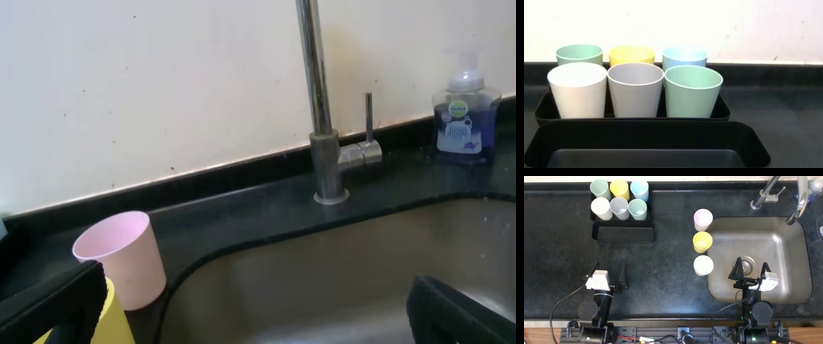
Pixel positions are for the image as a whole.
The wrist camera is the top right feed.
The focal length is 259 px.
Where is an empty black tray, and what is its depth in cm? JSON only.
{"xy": [646, 161], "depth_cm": 34.0}
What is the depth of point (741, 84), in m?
0.562
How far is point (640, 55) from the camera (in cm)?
47.4
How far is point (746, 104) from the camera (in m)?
0.485
